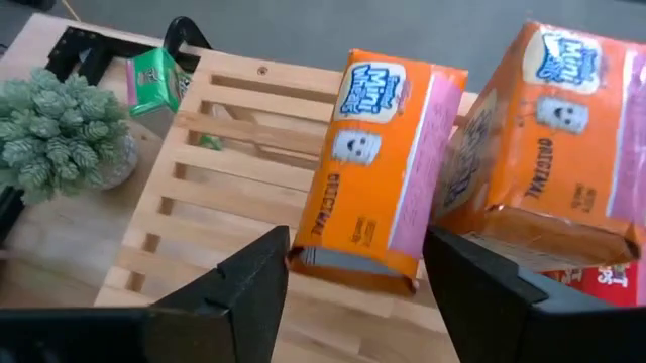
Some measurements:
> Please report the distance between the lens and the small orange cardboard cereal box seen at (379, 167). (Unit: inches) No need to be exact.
Estimated at 4 inches.
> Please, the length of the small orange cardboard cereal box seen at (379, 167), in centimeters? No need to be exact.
7 centimeters end to end.
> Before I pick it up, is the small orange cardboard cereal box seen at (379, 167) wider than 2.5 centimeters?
yes
